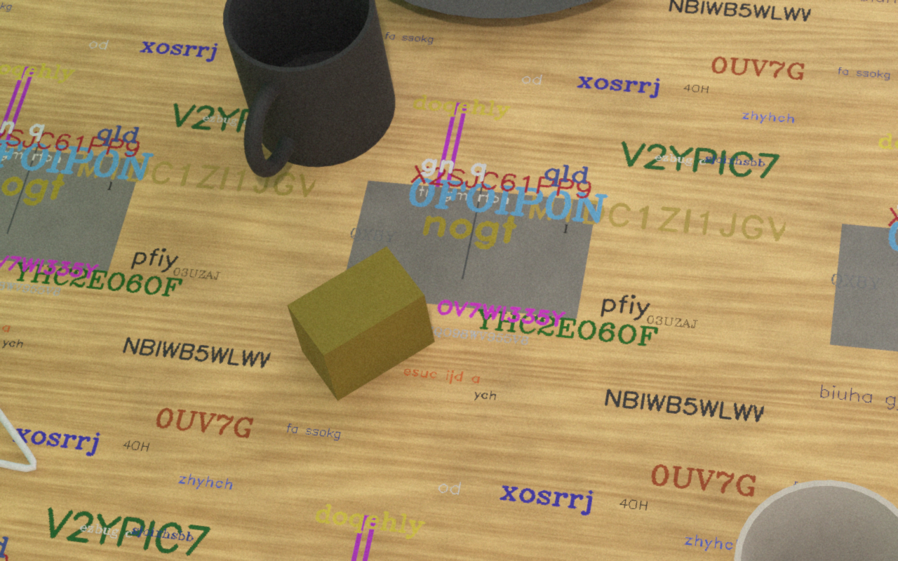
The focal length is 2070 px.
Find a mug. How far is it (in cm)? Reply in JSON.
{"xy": [315, 96], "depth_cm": 114.2}
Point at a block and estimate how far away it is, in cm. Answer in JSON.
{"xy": [362, 322], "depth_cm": 108.1}
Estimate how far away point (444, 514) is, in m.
1.071
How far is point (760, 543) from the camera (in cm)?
97.6
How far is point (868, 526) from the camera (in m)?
0.976
